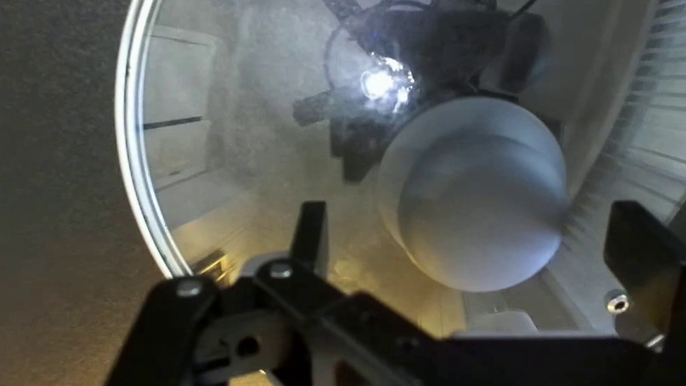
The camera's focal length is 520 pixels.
nearer to lens (the knob seen at 476,199 / the spot at pixel 58,189): knob seen at 476,199
the spot at pixel 61,233 vs the spot at pixel 150,296 closest: spot at pixel 150,296
extra depth of the spot at pixel 280,131 over the spot at pixel 167,356 (cm): 12
lens-to-spot at pixel 363,277 distance (cm): 23
dist the spot at pixel 58,189 to the knob seen at 476,199 (cm): 18
